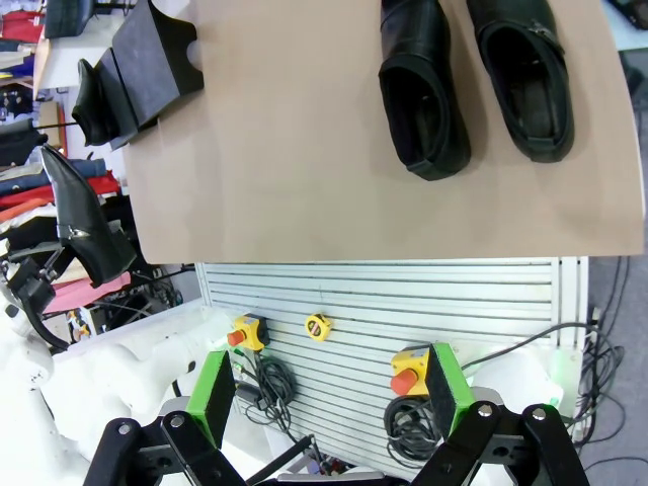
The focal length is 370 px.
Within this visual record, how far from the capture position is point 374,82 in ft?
1.477

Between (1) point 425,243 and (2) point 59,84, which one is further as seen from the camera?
(2) point 59,84

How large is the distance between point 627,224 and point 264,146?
0.548m

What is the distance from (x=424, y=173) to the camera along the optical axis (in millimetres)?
360

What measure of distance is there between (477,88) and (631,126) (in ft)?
0.601

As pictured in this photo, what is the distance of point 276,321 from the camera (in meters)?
0.927

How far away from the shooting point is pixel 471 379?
57.2cm

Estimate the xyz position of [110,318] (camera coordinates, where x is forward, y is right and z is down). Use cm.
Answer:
(333.3, -221.2, 72.8)

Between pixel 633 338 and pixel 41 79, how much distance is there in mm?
4622

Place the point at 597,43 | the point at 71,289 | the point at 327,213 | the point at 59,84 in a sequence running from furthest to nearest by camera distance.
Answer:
the point at 59,84 > the point at 71,289 > the point at 327,213 > the point at 597,43

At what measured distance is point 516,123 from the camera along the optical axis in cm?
28.0

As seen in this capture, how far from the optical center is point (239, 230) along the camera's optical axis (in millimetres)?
706

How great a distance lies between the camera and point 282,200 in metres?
0.611

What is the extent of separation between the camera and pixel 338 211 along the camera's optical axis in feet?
1.779

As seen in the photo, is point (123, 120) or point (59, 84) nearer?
point (123, 120)

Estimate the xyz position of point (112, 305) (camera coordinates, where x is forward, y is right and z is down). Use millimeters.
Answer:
(3174, -2071, 559)

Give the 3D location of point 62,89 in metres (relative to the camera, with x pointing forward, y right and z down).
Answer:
(4.504, -4.263, -2.588)

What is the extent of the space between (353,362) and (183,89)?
68.0cm

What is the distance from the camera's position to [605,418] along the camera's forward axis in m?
1.069

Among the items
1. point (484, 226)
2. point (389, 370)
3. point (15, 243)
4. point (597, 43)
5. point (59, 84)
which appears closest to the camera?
point (597, 43)

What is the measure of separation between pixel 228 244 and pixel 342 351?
345mm

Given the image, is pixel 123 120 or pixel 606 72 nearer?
pixel 606 72

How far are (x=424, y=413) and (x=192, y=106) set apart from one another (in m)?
0.799
